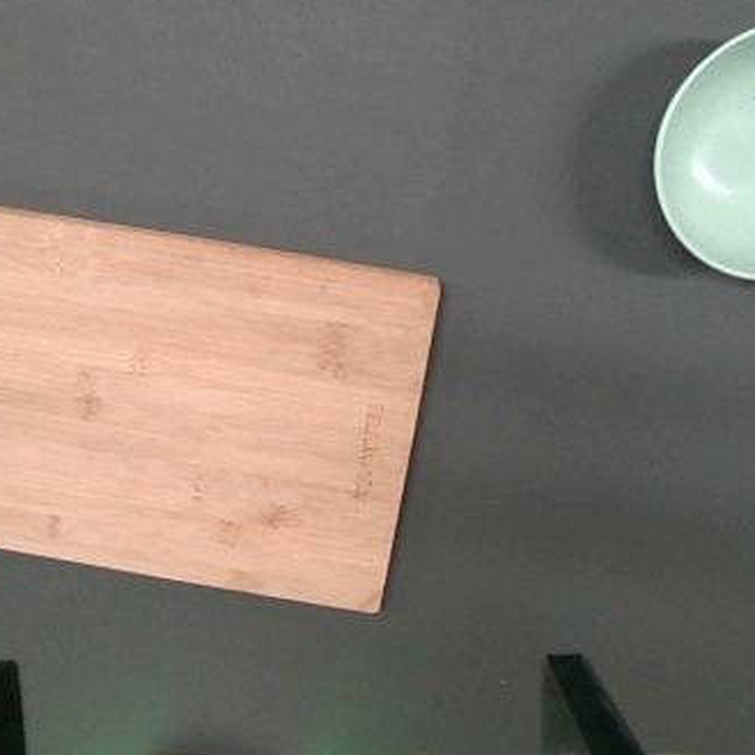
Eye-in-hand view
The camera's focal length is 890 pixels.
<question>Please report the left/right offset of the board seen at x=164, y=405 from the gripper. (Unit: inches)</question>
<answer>4 in to the left</answer>
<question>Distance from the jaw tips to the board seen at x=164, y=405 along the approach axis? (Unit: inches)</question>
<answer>16 in</answer>
